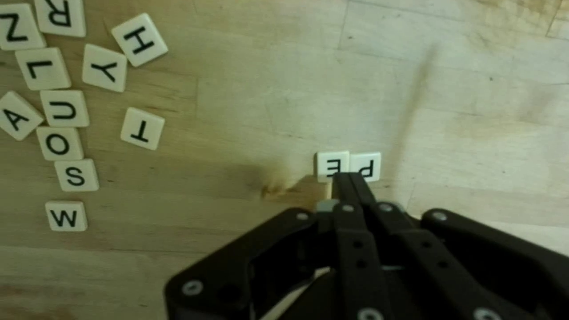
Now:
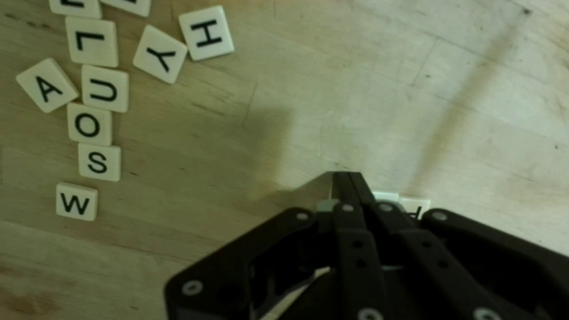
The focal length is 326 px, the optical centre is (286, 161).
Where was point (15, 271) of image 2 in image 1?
[29, 290]
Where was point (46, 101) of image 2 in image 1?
[17, 130]
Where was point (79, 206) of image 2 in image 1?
[69, 219]
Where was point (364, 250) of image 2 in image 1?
on the gripper
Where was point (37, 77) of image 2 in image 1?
[4, 110]
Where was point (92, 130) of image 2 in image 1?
[63, 147]
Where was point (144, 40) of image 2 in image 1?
[86, 57]
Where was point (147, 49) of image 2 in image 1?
[91, 65]
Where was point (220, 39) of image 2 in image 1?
[152, 42]
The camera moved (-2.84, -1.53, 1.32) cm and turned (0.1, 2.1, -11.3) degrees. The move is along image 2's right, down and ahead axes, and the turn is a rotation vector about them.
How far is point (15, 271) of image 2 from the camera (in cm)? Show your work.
Match in image 1: (29, 290)
Lens distortion: small
Corrected for the turn = (29, 290) rotated by (-0.1, -2.1, 11.3) degrees = (-12, 239)
Disparity in y = 239 - 271 = -32 px
Pixels from centre = 239 - 161 = 78 px
Depth = (focal length · move down - pixels from centre · move ahead) / disparity = (326 · (-1.53) - 78 · 1.32) / (-32) = (-498.78 - 102.96) / (-32) = -601.74 / (-32) = 18.8 cm
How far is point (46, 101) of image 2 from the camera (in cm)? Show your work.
Match in image 1: (17, 130)
Lens distortion: small
Corrected for the turn = (17, 130) rotated by (-0.1, -2.1, 11.3) degrees = (8, 75)
Disparity in x = 8 - 46 = -38 px
Pixels from centre = 8 - 286 = -278 px
Depth = (focal length · move right - pixels from centre · move ahead) / disparity = (326 · (-2.84) - (-278) · 1.32) / (-38) = (-925.84 - (-366.96)) / (-38) = -558.88 / (-38) = 14.7 cm
